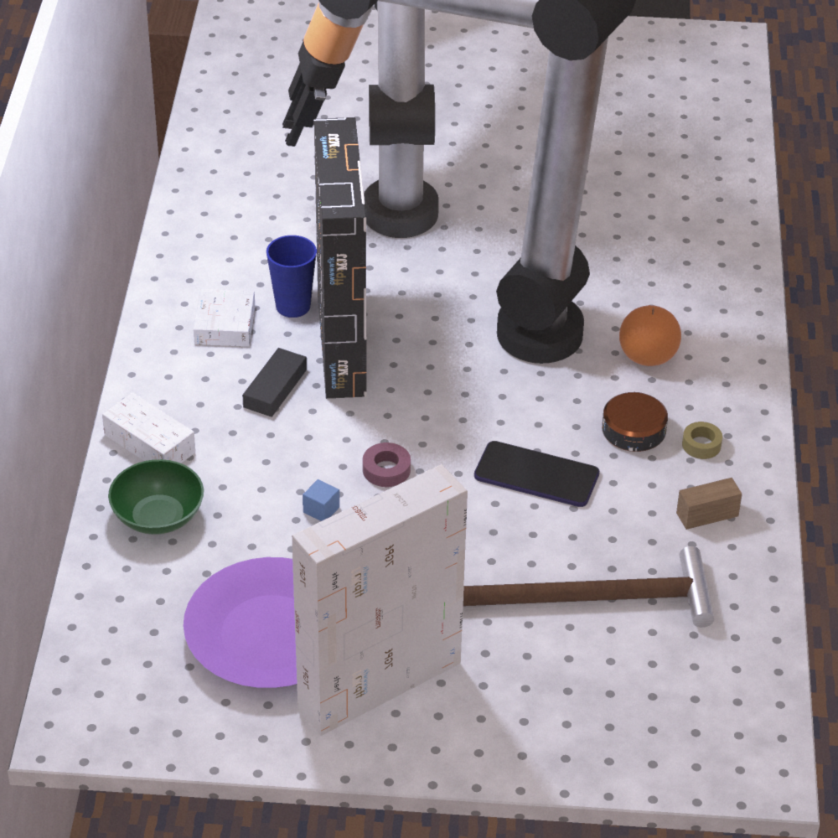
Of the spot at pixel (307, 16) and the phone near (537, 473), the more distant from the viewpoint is the spot at pixel (307, 16).
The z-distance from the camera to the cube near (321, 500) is 2.91m.
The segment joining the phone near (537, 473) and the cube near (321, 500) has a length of 0.29m.
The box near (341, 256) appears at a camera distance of 2.92m.
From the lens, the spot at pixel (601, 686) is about 2.74m away.
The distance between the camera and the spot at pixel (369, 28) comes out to 3.72m.
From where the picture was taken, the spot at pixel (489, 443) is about 3.02m away.
